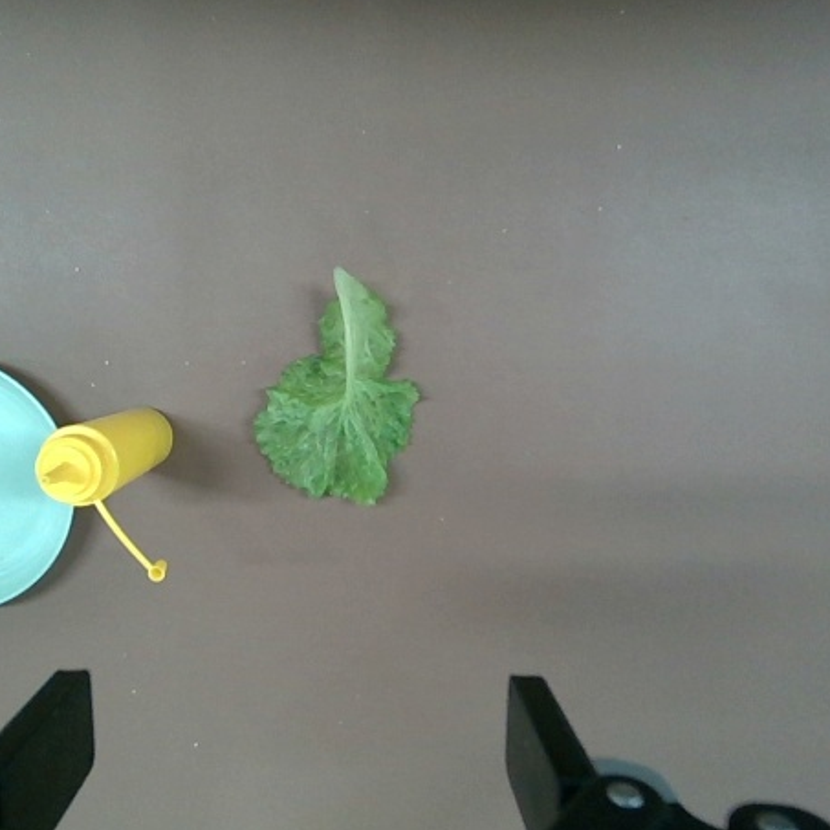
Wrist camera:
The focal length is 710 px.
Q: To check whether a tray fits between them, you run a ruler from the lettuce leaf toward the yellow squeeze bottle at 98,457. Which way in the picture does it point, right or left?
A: Left
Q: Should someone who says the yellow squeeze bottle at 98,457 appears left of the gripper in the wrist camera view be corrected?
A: No
